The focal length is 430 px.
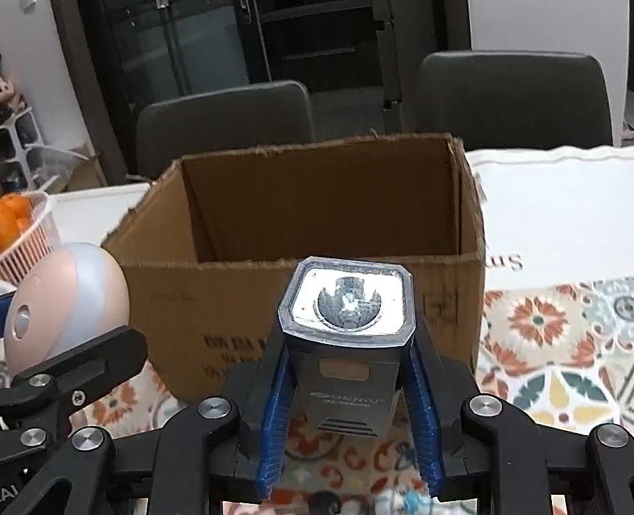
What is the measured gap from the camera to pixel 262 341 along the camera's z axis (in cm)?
24.4

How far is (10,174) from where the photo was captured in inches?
62.16

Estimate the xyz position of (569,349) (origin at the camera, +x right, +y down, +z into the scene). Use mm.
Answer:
(199, 79, 294)

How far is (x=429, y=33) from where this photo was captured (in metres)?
1.370

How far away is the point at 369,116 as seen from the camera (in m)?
2.672

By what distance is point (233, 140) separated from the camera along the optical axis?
722 mm

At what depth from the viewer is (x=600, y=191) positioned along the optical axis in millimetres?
451

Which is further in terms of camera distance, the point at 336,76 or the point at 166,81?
the point at 336,76

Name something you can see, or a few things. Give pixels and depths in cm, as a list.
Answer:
- grey square-headed flashlight [349,334]: 8.7 cm

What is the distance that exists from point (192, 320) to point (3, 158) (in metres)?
1.914

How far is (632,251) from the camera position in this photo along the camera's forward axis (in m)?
0.359

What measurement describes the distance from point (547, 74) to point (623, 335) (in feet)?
1.845

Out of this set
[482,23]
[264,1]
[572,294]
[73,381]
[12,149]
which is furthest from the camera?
[264,1]

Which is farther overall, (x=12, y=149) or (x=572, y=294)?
(x=12, y=149)

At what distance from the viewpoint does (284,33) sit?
9.880 ft

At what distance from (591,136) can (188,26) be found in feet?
4.617

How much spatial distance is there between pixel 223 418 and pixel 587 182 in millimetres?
554

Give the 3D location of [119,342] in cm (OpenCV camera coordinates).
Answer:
(-6.8, 3.0, 13.4)
